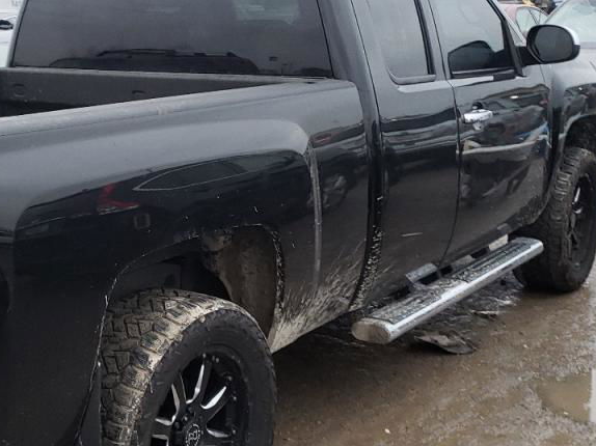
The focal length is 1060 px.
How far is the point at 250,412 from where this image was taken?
347 cm

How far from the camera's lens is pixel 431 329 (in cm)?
595

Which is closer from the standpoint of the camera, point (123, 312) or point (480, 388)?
point (123, 312)

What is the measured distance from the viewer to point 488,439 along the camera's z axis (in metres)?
4.52

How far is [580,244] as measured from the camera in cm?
664

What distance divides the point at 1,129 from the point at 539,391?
10.8 ft

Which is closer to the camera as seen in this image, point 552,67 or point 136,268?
point 136,268

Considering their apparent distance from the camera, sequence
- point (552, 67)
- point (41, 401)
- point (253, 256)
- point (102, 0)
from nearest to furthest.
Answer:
point (41, 401)
point (253, 256)
point (102, 0)
point (552, 67)

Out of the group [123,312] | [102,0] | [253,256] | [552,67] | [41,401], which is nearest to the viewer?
[41,401]

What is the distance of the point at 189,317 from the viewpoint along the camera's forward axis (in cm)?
310

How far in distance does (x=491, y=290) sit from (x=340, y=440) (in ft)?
8.48

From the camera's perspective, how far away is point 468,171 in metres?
4.72

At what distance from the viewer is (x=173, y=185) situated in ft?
9.87

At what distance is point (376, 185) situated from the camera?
4034 millimetres

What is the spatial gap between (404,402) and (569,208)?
1915 mm

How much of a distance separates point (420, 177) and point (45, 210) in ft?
6.81

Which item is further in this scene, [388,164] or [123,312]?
[388,164]

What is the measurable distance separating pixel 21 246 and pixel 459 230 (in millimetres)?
2689

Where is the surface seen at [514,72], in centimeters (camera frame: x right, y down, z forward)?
(105, -74, 538)

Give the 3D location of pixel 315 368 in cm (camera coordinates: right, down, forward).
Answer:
(8, 72, 527)

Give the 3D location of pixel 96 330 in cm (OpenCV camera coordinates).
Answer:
(-54, 29, 277)

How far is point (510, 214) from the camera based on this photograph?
17.7 ft

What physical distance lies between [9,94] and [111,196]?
2.28 meters
